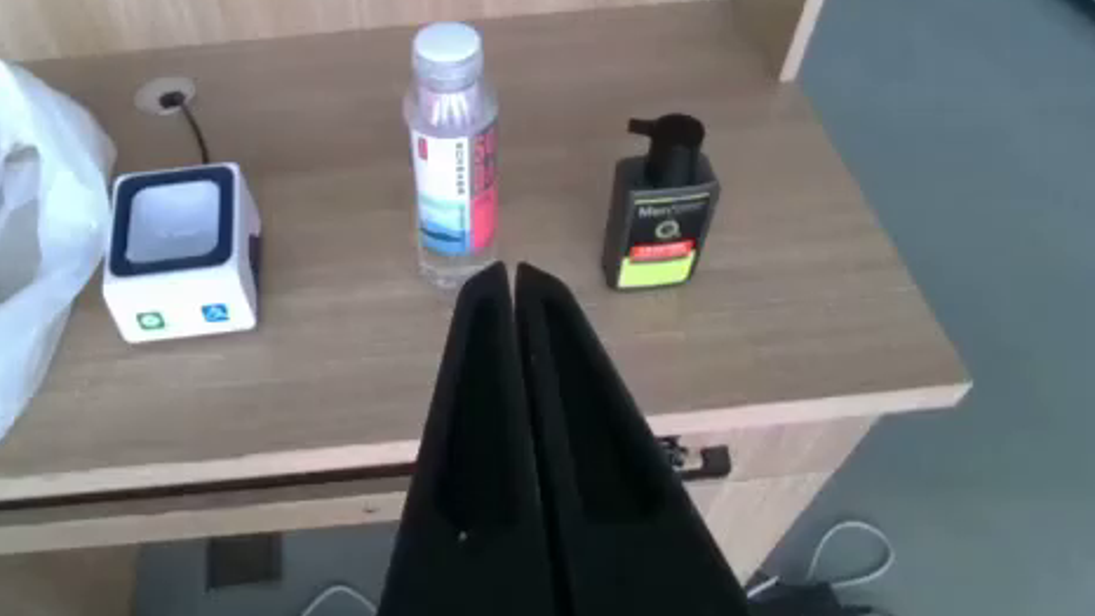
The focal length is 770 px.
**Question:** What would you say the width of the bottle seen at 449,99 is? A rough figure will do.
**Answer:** 0.05 metres

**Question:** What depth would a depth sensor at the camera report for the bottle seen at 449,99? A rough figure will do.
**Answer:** 0.45 metres

